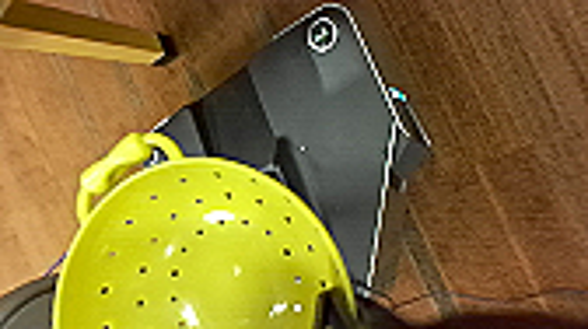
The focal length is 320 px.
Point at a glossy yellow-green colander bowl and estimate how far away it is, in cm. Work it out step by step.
Location: (194, 257)
Edge pixels: (78, 231), (327, 231)
Span in the image = 327 - 78 = 249 px
Actual span ~ 11.0 cm
Distance = focal length * actual span / span in the image = 320 * 11.0 / 249 = 14.1 cm
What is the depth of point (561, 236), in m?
0.688
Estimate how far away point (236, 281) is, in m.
0.156
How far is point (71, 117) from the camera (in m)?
1.401
